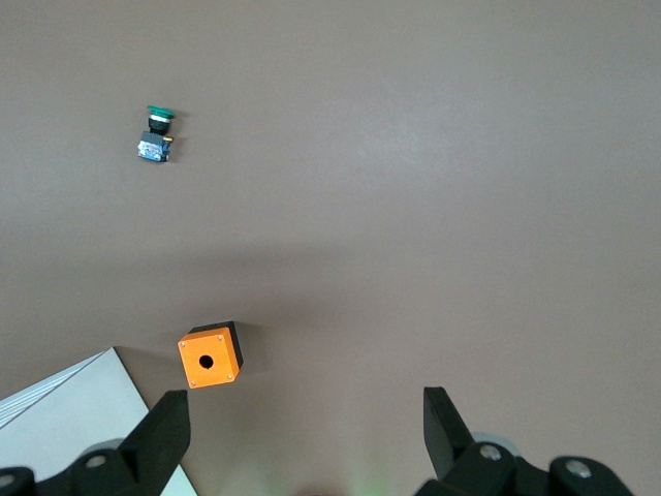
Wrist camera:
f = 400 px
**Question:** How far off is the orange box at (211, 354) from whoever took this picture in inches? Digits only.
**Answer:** 23.7

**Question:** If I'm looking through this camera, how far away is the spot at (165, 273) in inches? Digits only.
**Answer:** 25.7

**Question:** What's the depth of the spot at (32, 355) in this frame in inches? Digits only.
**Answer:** 26.8

